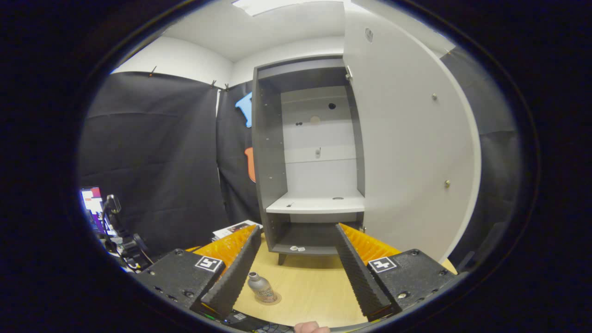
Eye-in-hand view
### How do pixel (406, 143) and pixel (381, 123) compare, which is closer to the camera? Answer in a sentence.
Pixel (406, 143) is nearer.

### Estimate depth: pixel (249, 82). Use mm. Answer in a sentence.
I'd say 1081 mm.

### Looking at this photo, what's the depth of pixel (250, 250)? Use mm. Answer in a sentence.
I'd say 107 mm.

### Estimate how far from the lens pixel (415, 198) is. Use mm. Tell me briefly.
Roughly 189 mm from the viewpoint.

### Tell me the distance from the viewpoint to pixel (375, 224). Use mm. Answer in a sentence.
It's about 356 mm away.

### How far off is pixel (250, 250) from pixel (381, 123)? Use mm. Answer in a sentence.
The distance is about 362 mm.

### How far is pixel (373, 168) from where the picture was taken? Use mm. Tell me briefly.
Approximately 376 mm.

